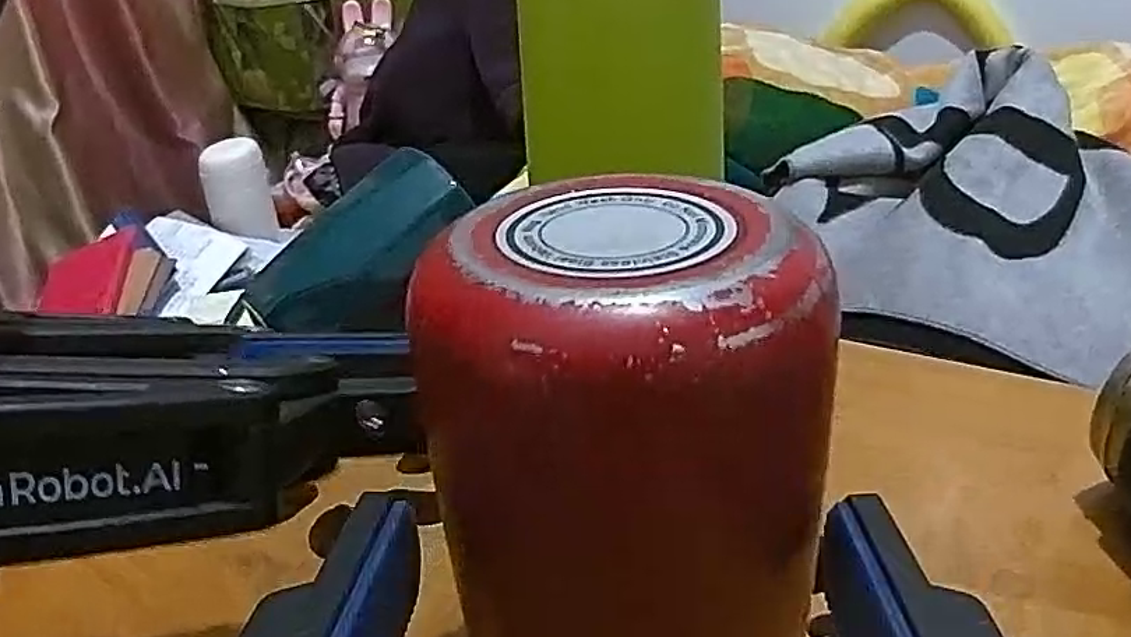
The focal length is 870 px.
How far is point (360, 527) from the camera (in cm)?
10.5
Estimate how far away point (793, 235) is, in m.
0.113
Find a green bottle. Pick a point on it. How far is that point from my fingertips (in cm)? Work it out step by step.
Where the fingertips would meet: at (618, 539), depth: about 12.9 cm
Green bottle: at (619, 20), depth: about 23.3 cm
Ahead = object depth - fingertip depth = 23.3 - 12.9 = 10.4 cm
Right of the fingertips: about 0.1 cm
Down from the fingertips: about -11.5 cm
Distance = sqrt(ahead^2 + right^2 + down^2) = sqrt(10.4^2 + 0.1^2 + (-11.5)^2) = 15.5 cm
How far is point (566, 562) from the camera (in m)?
0.107
